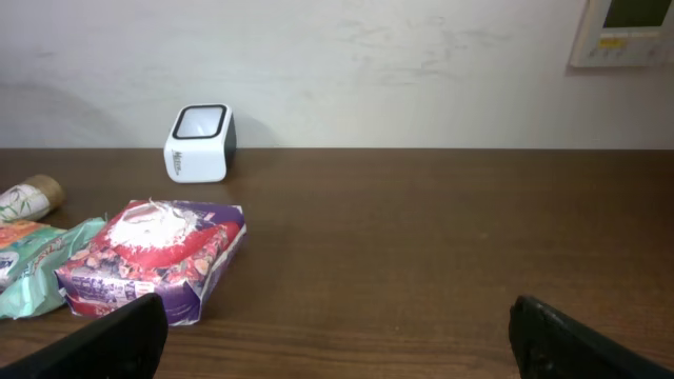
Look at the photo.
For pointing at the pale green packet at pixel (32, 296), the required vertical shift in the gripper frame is down.
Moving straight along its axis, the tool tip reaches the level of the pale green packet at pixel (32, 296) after 0.15 meters.
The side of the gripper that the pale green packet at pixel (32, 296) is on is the left.
